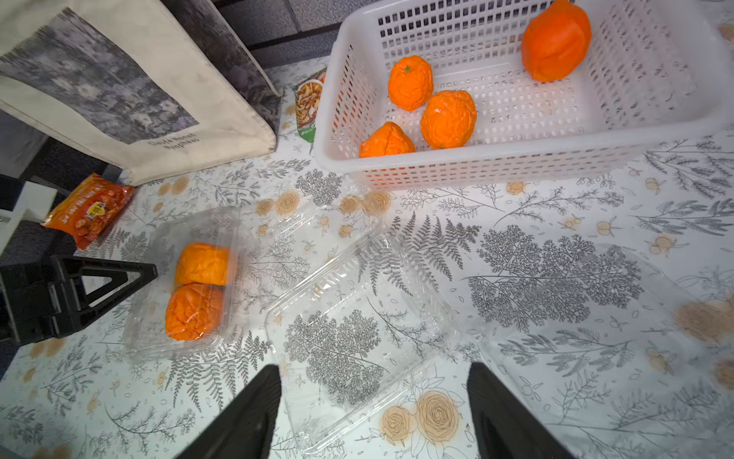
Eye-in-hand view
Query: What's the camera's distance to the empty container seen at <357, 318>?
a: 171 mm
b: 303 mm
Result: b
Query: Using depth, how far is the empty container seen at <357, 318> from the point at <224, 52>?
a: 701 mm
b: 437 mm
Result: b
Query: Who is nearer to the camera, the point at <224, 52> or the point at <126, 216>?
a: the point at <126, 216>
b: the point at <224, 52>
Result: b
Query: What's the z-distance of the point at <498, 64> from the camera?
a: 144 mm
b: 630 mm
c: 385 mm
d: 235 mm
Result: c
